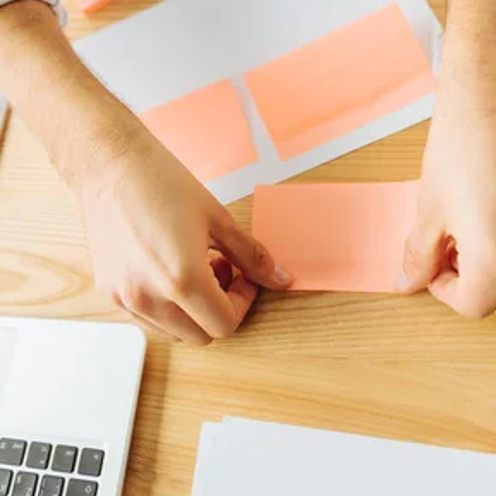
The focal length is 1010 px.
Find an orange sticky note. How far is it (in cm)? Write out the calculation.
Pixel: (340, 81)
Edge pixels: (263, 119), (421, 43)
Apparent size = √((421 − 263)² + (119 − 43)²) = 175 px
Physical size ≈ 14.2 cm
Distance = focal length × physical size / apparent size = 1010 × 14.2 / 175 = 82.0 cm
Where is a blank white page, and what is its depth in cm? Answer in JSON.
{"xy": [266, 33], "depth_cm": 85.9}
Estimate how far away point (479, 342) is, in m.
0.702
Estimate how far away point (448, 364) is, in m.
0.699
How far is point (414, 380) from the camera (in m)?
0.699
